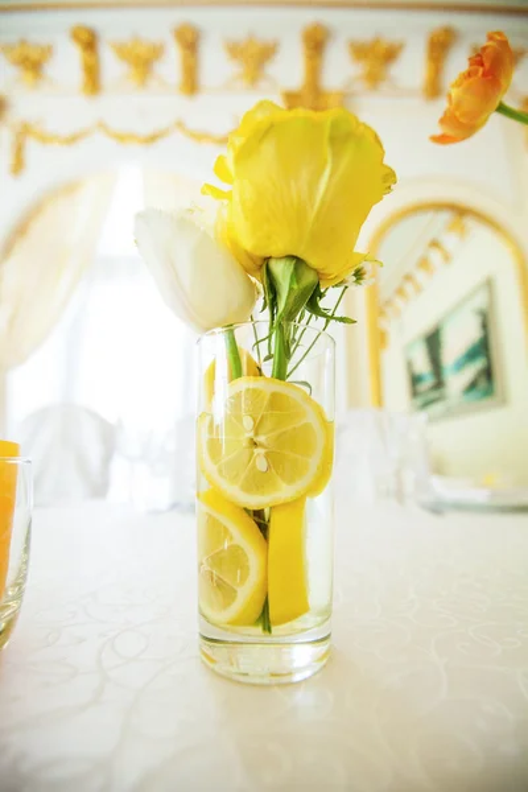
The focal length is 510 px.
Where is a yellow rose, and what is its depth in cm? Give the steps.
Pixel: (300, 188)
Opposite edges: (231, 250), (368, 127)
Apparent size = sqrt((368 - 231)^2 + (250 - 127)^2) = 184 px
Real size ≈ 7.7 cm
Depth = focal length * real size / apparent size = 510 * 7.7 / 184 = 21.3 cm
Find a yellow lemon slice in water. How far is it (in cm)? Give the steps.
Pixel: (230, 562)
Opposite edges: (218, 493), (238, 625)
Apparent size = sqrt((238 - 218)^2 + (625 - 493)^2) = 134 px
Real size ≈ 5.8 cm
Depth = focal length * real size / apparent size = 510 * 5.8 / 134 = 22.1 cm
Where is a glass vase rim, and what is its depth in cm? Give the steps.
Pixel: (267, 324)
Opposite edges: (202, 333), (334, 338)
Apparent size = sqrt((334 - 202)^2 + (338 - 333)^2) = 132 px
Real size ≈ 6.3 cm
Depth = focal length * real size / apparent size = 510 * 6.3 / 132 = 24.3 cm
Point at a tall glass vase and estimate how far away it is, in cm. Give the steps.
Pixel: (265, 502)
Opposite edges: (265, 322), (265, 681)
Apparent size = 681 - 322 = 359 px
Real size ≈ 15.9 cm
Depth = focal length * real size / apparent size = 510 * 15.9 / 359 = 22.6 cm
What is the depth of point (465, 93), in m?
0.262
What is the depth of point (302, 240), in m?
0.222
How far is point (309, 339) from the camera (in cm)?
24.5
